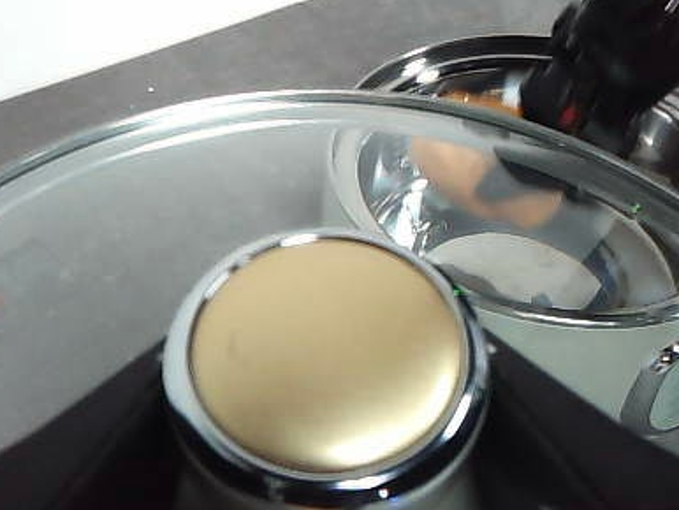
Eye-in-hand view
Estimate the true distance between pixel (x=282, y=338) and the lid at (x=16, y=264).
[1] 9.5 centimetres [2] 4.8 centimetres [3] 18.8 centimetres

1

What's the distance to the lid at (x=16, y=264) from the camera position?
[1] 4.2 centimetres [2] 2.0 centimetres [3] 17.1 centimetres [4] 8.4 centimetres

3

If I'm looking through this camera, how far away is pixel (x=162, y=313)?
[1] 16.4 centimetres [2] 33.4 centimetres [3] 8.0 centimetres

1

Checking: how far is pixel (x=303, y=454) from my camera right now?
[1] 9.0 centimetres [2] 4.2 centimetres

1

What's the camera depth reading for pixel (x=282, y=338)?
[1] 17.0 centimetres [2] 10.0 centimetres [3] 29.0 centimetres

2

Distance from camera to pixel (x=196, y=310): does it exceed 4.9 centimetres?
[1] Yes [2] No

1

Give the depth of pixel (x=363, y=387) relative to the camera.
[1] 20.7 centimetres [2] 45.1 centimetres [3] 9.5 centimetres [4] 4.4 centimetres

3

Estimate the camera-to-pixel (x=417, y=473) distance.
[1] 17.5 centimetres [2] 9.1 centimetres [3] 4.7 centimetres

2

